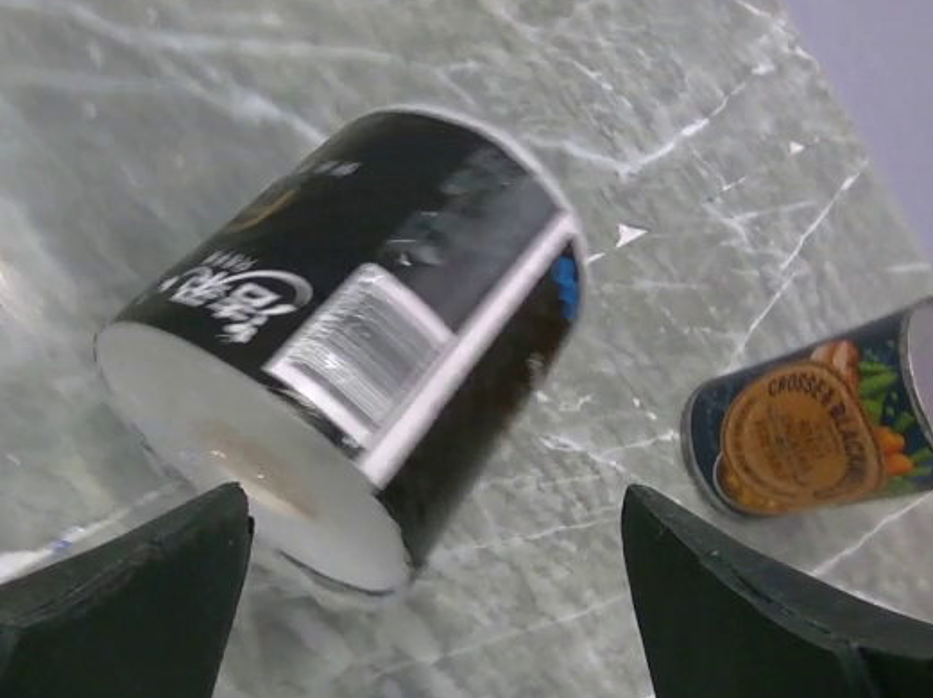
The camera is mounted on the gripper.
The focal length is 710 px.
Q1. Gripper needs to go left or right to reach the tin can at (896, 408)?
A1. I'd say right.

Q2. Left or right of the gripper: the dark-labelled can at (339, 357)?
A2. Left, no doubt.

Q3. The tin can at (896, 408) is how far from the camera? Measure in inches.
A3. Approximately 9.9 inches.

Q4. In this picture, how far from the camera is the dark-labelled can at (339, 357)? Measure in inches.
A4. I'd estimate 5.7 inches.

